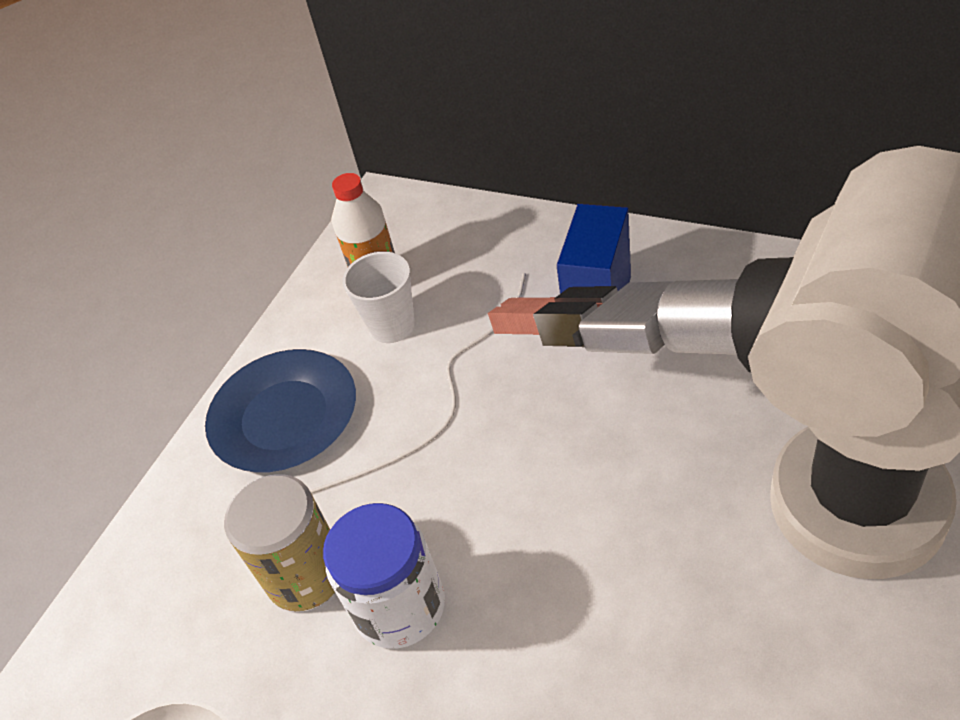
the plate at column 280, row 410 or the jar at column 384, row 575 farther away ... the plate
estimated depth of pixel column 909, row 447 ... 62.6 centimeters
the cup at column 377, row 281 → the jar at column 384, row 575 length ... 39.3 centimeters
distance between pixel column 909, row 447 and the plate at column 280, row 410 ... 59.4 centimeters
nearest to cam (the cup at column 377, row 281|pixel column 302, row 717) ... pixel column 302, row 717
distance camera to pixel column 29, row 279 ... 230.7 centimeters
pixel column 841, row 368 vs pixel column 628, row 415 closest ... pixel column 841, row 368
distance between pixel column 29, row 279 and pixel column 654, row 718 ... 207.9 centimeters
